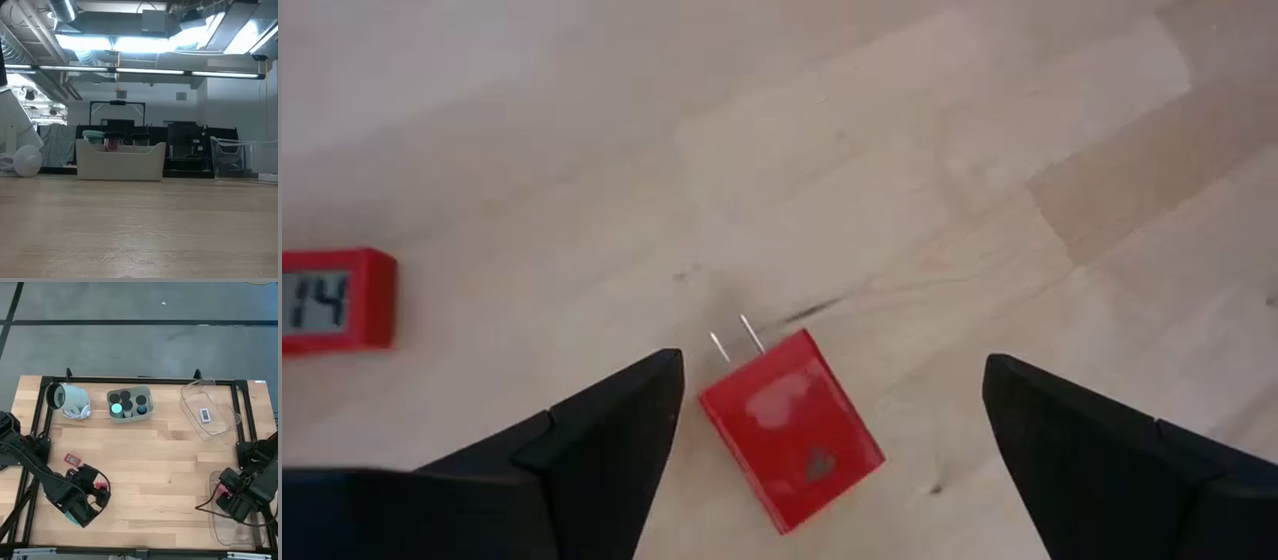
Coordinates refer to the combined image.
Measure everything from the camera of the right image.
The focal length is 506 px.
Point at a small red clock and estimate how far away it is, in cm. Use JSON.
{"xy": [338, 300], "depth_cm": 16.9}
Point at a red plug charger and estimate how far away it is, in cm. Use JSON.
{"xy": [788, 431], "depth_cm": 17.2}
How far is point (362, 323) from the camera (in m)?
0.167
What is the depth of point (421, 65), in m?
0.199
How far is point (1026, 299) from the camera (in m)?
0.229
